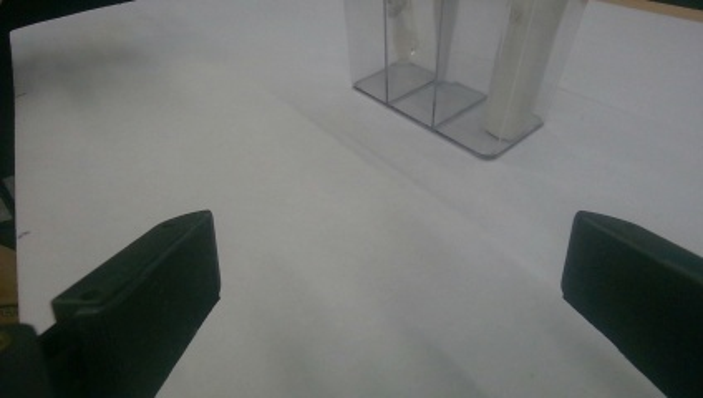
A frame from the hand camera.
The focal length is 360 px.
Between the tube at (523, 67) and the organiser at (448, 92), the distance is 39 mm.
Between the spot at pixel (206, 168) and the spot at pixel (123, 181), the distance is 49 mm.
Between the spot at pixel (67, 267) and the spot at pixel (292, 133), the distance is 138 mm.
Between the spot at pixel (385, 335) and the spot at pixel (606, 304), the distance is 77 mm.
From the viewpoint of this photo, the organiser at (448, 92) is 195 mm away.
